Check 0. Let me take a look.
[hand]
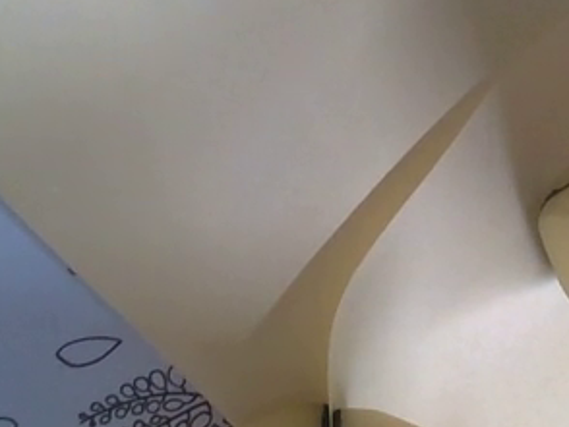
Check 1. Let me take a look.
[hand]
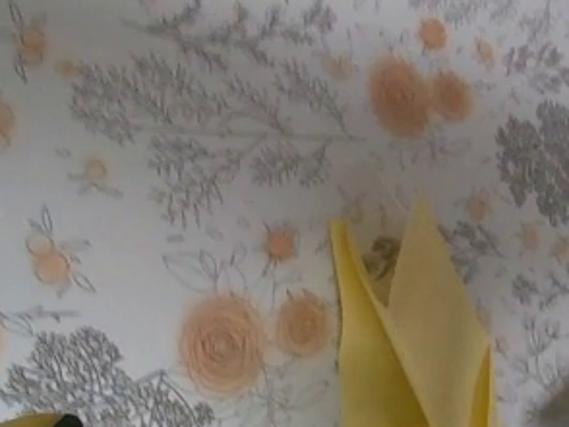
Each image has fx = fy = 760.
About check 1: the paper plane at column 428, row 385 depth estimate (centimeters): 35.1
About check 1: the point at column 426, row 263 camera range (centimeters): 39.0
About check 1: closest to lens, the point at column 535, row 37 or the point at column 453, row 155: point at column 453, row 155
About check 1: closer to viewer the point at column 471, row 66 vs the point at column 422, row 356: point at column 422, row 356
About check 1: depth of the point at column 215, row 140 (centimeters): 34.0
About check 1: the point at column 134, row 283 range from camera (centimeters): 30.5
